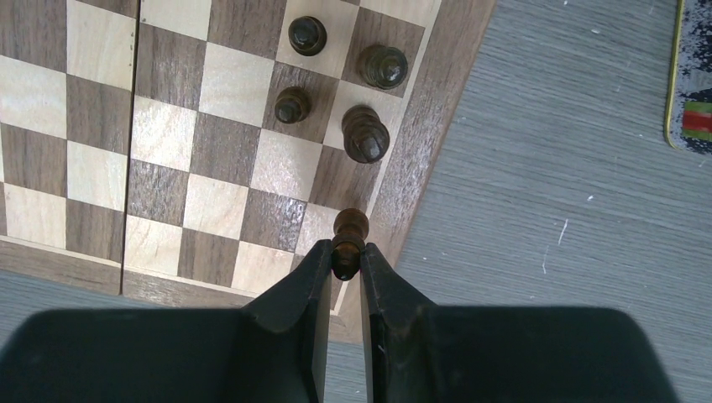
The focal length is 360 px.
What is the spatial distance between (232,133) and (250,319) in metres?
0.14

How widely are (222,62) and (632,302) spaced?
0.29m

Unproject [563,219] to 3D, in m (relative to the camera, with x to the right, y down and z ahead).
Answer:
(0.128, 0.008, 0.218)

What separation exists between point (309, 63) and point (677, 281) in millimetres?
269

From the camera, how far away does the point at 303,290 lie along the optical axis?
0.09m

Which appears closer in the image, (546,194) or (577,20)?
(577,20)

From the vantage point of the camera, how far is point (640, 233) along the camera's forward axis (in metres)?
0.22

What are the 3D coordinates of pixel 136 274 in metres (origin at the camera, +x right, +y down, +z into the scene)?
(-0.118, 0.037, 0.198)

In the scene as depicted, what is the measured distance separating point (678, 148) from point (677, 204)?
1.56 inches

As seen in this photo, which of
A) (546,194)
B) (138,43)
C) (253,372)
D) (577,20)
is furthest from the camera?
(546,194)

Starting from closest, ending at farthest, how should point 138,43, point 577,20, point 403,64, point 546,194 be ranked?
point 403,64 → point 138,43 → point 577,20 → point 546,194

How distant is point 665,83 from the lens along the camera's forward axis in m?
0.19

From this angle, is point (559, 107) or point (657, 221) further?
point (657, 221)

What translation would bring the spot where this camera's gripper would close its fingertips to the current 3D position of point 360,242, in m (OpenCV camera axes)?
(0.006, -0.004, -0.007)

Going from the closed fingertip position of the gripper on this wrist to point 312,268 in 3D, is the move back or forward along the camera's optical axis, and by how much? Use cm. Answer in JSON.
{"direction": "back", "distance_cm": 3.9}

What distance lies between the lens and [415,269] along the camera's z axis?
0.23 metres

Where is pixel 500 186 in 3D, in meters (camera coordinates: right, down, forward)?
(0.086, -0.011, 0.210)

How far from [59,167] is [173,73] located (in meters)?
0.08

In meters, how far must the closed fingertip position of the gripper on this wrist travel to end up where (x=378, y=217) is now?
0.04

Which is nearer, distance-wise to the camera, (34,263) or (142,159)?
(142,159)

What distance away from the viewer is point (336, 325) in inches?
8.45

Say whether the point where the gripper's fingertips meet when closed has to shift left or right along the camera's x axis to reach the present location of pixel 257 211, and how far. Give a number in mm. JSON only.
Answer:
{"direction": "left", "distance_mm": 45}

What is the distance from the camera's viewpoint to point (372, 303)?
0.276 ft

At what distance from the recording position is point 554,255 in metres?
0.23

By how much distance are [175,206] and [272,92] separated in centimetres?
7.7

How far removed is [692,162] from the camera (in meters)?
0.21

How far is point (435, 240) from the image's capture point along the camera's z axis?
0.22 metres
